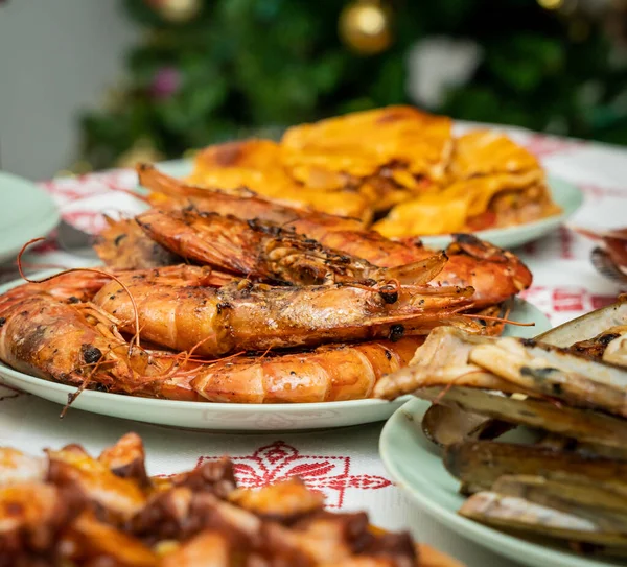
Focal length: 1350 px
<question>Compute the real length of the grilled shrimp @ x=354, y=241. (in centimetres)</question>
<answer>18.0cm</answer>
